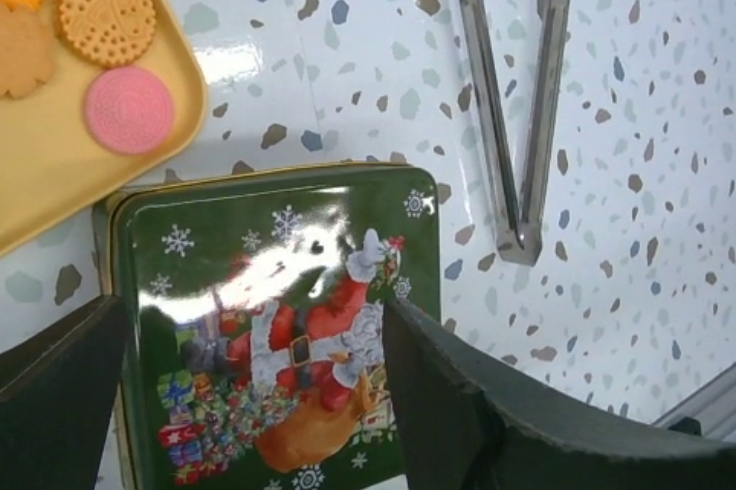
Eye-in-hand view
Query: Along the approach direction, how far is the green tin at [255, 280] past the fingertips?
1) 16.8 cm
2) 7.7 cm
Result: 2
Query: The yellow tray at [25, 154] left of the gripper?
1) No
2) Yes
Result: 2
Query: Tell me the distance from the viewpoint to the yellow tray.
1) 17.3 cm
2) 10.6 cm
3) 28.3 cm
Result: 3
